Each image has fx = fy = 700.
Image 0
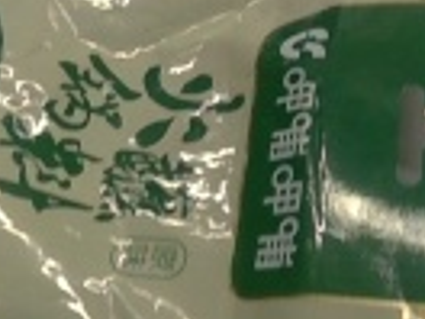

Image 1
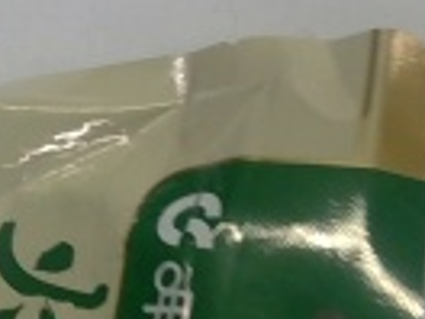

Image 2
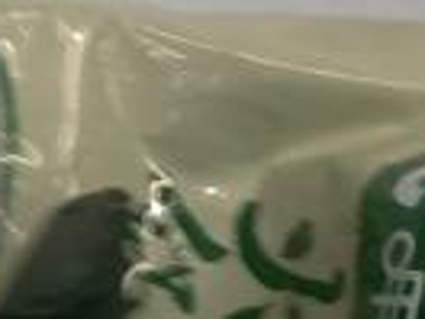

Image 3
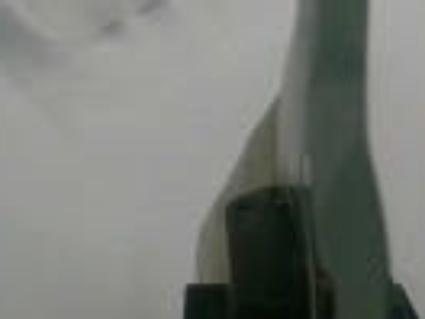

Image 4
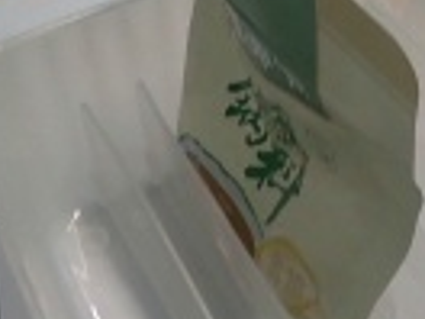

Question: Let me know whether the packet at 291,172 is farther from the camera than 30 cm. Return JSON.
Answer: {"result": false}

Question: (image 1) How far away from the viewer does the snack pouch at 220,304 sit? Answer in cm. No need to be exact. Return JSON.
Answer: {"result_cm": 10}

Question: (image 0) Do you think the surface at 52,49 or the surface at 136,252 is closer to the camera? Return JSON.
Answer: {"result": "surface at 136,252"}

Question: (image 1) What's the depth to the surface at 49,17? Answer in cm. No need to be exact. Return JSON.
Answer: {"result_cm": 18}

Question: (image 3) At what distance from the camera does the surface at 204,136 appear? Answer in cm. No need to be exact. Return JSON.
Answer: {"result_cm": 30}

